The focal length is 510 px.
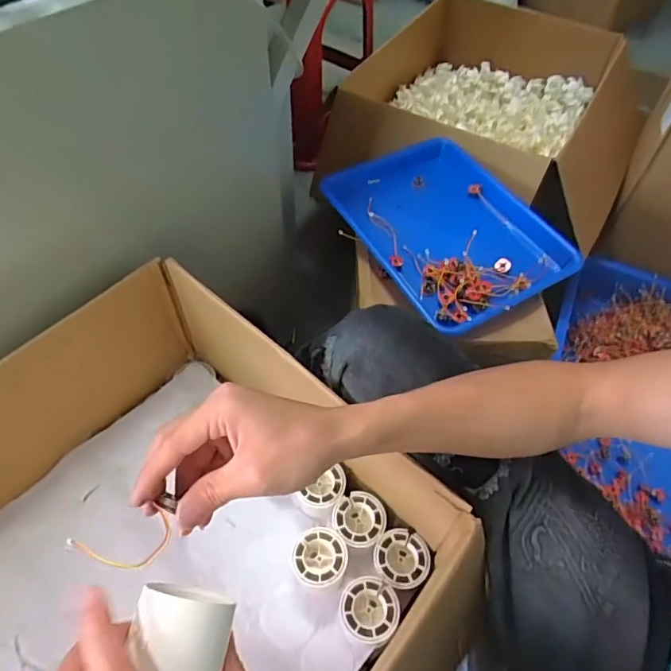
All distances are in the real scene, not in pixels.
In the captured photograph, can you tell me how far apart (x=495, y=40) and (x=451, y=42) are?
121 millimetres

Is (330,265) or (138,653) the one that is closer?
(138,653)

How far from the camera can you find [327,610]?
0.522 m

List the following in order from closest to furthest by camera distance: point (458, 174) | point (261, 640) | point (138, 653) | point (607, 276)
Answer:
point (138, 653)
point (261, 640)
point (458, 174)
point (607, 276)

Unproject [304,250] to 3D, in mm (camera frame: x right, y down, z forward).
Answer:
(-69, -186, 1126)

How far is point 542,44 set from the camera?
129.3 centimetres

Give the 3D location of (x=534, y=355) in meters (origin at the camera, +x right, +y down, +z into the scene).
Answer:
(0.260, 0.026, 0.668)

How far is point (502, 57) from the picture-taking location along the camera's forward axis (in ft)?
4.240

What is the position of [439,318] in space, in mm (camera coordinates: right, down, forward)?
(135, -22, 668)

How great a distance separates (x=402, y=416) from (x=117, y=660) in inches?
8.37

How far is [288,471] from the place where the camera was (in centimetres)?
31.2

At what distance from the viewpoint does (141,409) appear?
2.106 feet

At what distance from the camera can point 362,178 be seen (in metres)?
0.808

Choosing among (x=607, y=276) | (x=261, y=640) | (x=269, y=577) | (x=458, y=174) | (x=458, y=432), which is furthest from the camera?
(x=607, y=276)

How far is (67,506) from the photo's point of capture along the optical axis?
575 millimetres

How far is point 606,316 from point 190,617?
106.4cm

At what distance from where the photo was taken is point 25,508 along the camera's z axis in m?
0.574

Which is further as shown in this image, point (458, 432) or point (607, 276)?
point (607, 276)

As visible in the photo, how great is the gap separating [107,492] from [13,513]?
10.2 centimetres

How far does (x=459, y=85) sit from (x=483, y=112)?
88 millimetres

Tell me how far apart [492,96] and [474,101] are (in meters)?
0.063

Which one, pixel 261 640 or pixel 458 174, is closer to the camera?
pixel 261 640

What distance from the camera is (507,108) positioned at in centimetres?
125.9
